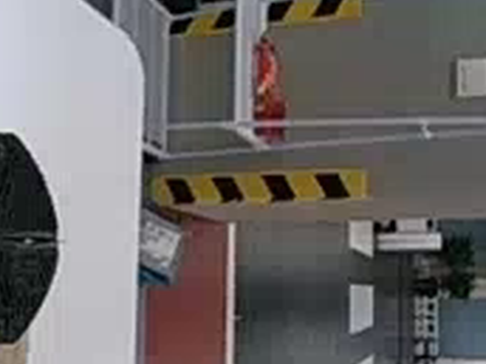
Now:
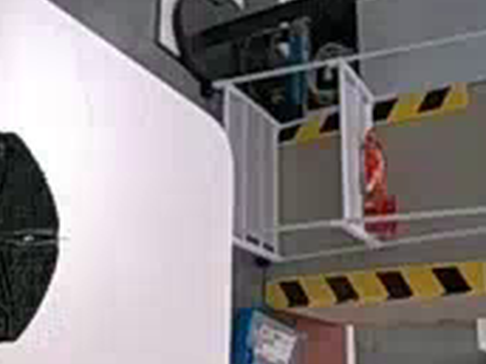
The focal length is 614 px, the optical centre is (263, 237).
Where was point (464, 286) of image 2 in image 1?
[343, 192]
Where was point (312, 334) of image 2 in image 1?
[196, 231]
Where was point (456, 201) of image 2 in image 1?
[342, 110]
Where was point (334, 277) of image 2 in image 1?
[220, 178]
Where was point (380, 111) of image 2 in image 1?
[275, 12]
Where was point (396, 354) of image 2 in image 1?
[274, 250]
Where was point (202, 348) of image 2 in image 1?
[113, 261]
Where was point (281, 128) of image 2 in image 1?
[173, 20]
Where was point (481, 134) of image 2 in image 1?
[371, 45]
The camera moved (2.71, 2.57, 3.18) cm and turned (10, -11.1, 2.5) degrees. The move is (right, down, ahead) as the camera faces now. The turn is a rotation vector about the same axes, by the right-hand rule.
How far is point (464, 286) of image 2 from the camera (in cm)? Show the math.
Match in image 1: (343, 192)
Lens distortion: small
Corrected for the turn = (343, 192) rotated by (-10, 11.1, -2.5) degrees = (469, 294)
Shift in y = 294 - 286 = 8 px, too small to triangulate
Depth ≈ 196.3 cm
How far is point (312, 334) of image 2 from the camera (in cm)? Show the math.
Match in image 1: (196, 231)
Lens distortion: small
Corrected for the turn = (196, 231) rotated by (-10, 11.1, -2.5) degrees = (318, 340)
Shift in x = 318 - 312 = 6 px, too small to triangulate
Depth ≈ 270.3 cm
